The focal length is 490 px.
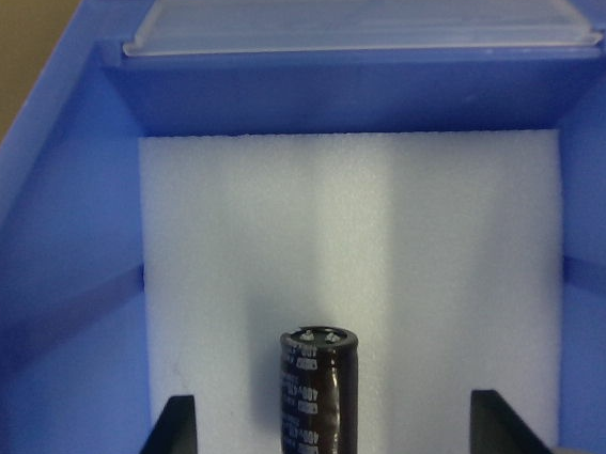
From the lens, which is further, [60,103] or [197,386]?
[197,386]

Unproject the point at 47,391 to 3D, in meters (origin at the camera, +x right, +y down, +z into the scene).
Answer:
(-0.075, 0.048, 0.143)

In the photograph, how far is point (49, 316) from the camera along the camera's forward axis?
0.476 feet

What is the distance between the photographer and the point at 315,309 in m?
0.227

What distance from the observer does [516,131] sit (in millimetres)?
221

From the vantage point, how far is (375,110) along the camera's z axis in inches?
7.98

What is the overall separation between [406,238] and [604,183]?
81 mm

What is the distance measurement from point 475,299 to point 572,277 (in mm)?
42

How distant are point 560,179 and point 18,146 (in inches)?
8.37

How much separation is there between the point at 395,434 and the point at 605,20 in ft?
0.625

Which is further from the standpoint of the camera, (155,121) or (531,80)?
(155,121)

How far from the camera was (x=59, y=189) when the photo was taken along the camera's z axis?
0.150 m

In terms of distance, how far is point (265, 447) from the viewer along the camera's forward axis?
0.232 meters

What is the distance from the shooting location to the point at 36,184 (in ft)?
0.450

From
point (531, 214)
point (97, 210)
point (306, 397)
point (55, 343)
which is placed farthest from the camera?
point (531, 214)

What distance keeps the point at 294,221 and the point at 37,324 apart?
0.115 meters

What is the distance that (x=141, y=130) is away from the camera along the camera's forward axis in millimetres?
214

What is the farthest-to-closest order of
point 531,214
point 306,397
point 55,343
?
point 531,214 → point 306,397 → point 55,343

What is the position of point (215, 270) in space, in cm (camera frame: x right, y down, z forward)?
(-4.0, 2.0, 22.6)

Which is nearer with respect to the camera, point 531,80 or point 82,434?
point 82,434

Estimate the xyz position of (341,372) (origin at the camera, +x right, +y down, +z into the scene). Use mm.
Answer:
(15, 58, 199)

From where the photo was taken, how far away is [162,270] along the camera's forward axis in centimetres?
22.6

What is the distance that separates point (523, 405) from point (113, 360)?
18.3 cm
